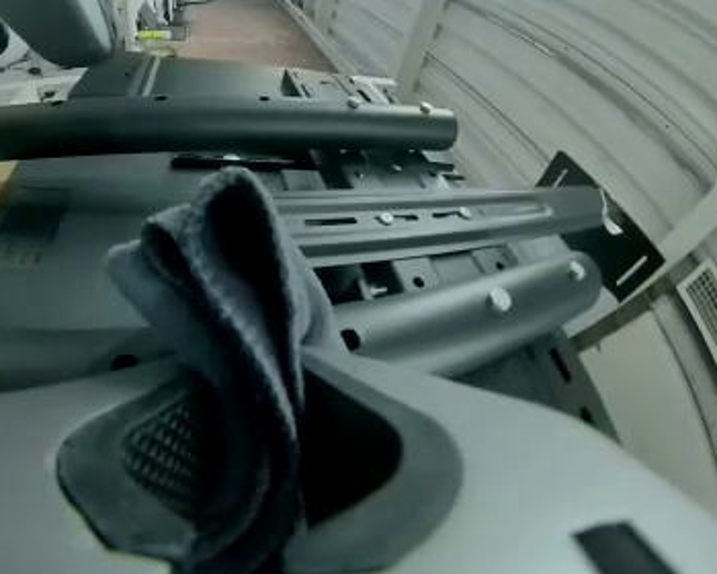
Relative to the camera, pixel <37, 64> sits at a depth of 927 millimeters.
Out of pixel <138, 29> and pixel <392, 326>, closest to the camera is pixel <392, 326>.
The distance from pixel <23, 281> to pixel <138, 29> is 2310 millimeters.
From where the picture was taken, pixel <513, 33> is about 1393 millimeters away.
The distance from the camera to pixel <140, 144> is 184 millimeters.
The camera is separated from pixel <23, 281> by 147 millimeters.
